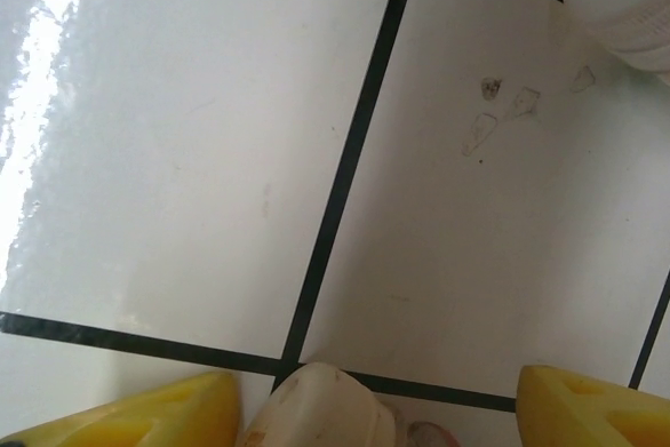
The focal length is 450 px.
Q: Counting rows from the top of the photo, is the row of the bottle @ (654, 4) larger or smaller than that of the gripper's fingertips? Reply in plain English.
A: The row number is smaller for the bottle @ (654, 4).
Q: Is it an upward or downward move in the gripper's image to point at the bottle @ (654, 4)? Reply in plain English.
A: I'd say up.
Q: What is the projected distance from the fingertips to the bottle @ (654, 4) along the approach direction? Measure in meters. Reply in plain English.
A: 0.013 metres forward.
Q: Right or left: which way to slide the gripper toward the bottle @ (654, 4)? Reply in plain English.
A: Right, that's it.
